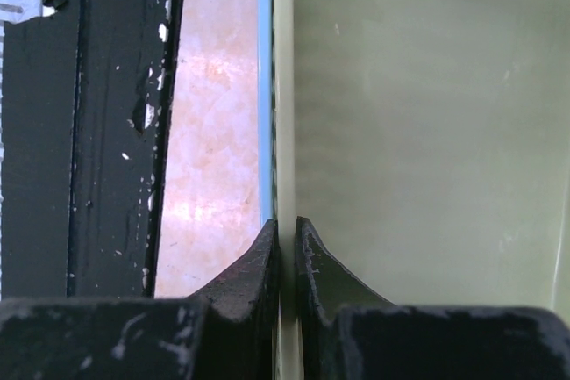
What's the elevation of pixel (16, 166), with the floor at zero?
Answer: 0.0cm.
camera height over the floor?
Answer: 28.3cm.
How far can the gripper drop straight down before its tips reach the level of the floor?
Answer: 14.1cm.
